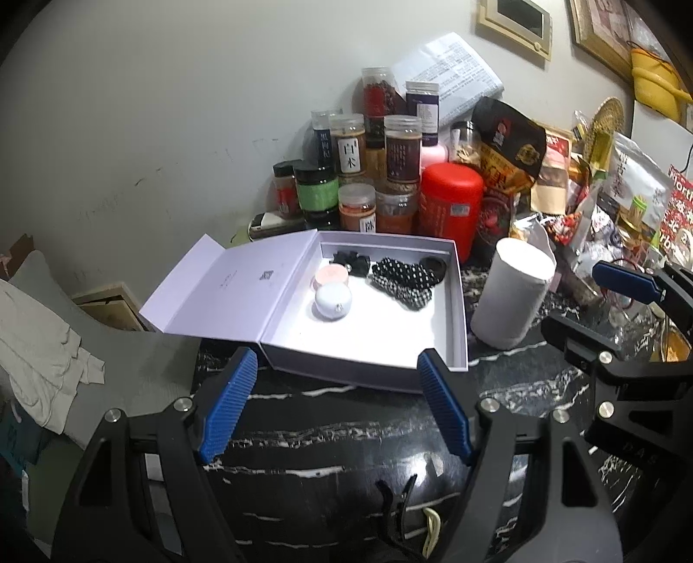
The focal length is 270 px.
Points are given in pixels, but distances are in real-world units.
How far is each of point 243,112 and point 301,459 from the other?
564mm

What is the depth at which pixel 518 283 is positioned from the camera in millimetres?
232

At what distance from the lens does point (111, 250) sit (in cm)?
54.8

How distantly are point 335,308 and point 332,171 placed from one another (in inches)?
8.41

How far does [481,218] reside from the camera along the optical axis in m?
0.393

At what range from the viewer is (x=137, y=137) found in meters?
0.386

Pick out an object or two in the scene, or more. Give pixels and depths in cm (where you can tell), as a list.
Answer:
- white round case [332, 302]: 35.0 cm
- black clip [351, 261]: 41.9 cm
- black ring [433, 262]
- soft dotted scrunchie [403, 277]: 36.7 cm
- pale lilac box [460, 303]: 30.4 cm
- black marbled counter [329, 438]: 25.1 cm

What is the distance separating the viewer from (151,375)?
1.962 feet

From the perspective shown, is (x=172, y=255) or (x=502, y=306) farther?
(x=172, y=255)

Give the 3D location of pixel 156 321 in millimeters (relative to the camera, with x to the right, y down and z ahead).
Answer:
(-307, 67, 364)

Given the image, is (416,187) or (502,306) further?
(416,187)

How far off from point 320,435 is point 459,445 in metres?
0.230

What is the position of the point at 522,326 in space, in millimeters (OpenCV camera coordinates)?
(222, 56, 270)

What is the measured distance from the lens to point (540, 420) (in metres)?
0.062

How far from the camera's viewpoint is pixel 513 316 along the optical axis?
261mm

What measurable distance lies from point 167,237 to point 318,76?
0.504 m

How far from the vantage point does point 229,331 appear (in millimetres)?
304
